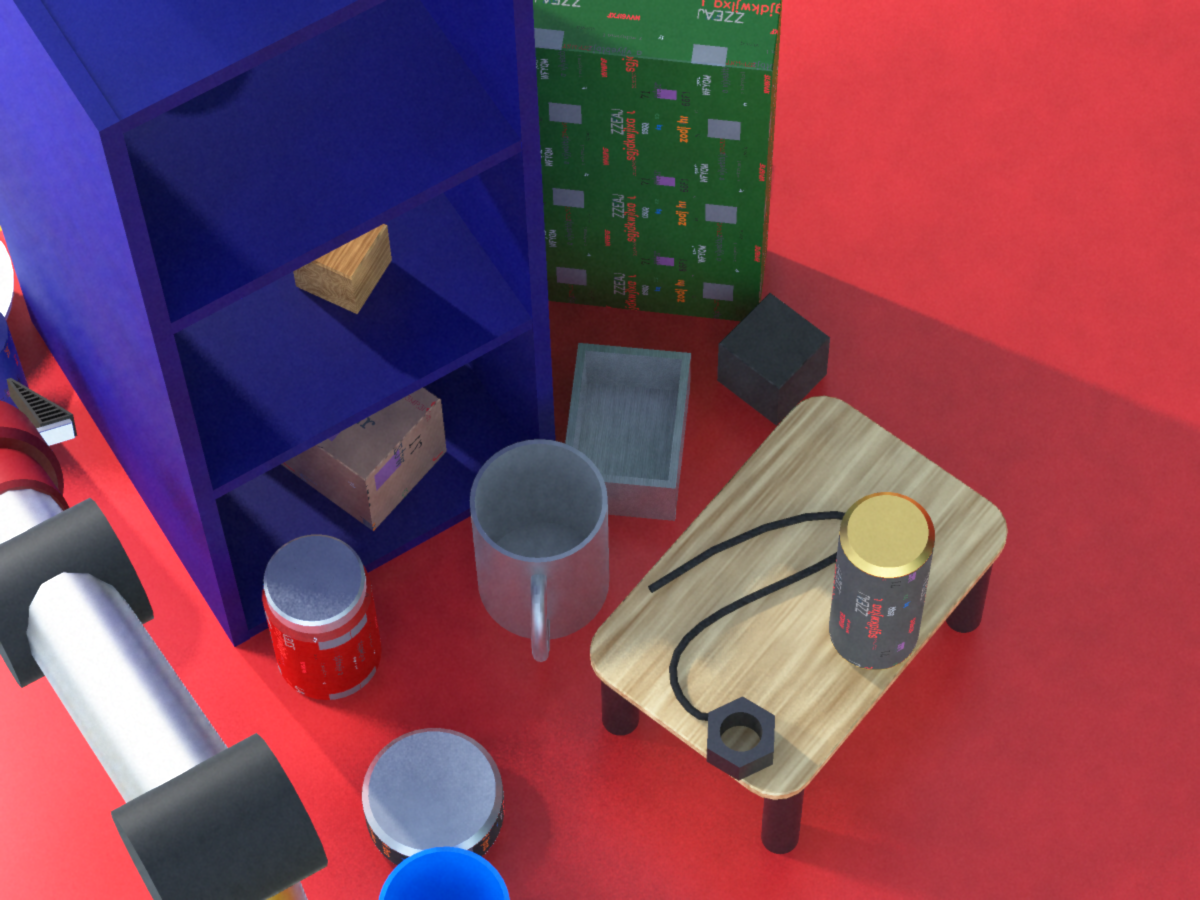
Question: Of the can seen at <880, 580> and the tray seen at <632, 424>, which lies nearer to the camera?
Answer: Should be the can.

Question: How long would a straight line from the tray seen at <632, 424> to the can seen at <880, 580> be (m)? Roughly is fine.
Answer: It comes to 0.4 meters.

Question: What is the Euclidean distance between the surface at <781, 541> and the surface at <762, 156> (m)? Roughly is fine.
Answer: I'd say 0.2 meters.

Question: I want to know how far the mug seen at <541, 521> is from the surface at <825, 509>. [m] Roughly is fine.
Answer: Roughly 0.2 meters.

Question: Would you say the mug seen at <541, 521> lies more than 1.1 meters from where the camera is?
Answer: Yes.

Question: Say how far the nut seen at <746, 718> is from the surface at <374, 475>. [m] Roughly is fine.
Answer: Roughly 0.3 meters.

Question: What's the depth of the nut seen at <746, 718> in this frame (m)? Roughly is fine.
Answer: Close to 1.9 meters.

